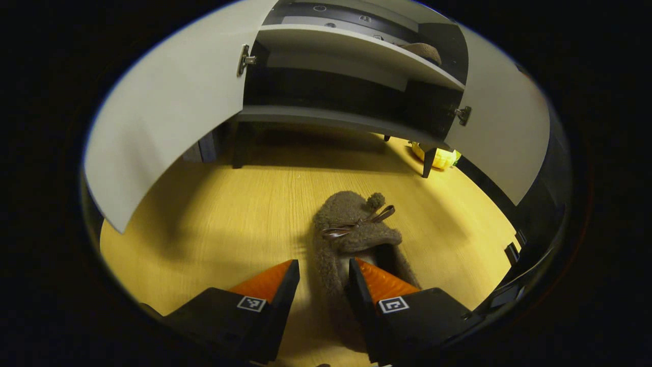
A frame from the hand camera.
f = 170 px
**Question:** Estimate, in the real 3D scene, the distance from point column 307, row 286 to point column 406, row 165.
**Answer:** I'd say 16.8 inches.

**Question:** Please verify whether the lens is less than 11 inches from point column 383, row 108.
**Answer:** no

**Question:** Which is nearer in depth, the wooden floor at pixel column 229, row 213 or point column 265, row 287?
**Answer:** point column 265, row 287

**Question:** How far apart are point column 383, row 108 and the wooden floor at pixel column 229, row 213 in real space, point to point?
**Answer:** It's about 22.6 inches.

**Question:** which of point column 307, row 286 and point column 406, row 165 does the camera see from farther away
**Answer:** Point column 406, row 165 is the more distant one.

